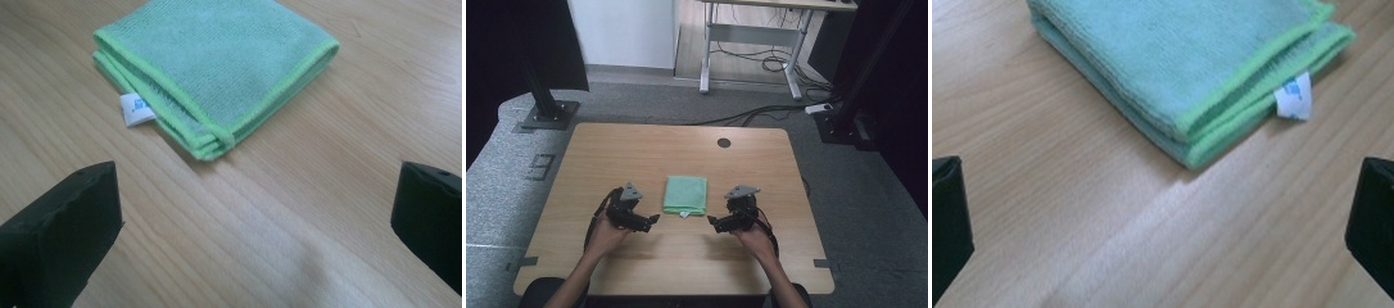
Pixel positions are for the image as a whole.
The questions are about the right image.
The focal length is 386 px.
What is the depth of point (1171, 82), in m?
0.167
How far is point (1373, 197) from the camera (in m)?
0.078
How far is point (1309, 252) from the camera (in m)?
0.151
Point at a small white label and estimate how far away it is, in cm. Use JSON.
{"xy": [1294, 98], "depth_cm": 17.6}
